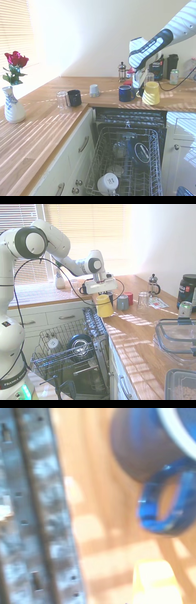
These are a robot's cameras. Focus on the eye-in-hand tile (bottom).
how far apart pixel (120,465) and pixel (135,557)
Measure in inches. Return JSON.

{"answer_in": 3.0}

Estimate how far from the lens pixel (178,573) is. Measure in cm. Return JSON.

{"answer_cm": 20.8}

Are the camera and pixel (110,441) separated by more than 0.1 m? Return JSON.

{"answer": true}

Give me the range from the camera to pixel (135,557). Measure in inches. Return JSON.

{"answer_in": 7.9}

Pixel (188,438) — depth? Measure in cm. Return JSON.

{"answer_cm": 10.8}

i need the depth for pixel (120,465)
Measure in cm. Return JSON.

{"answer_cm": 19.4}

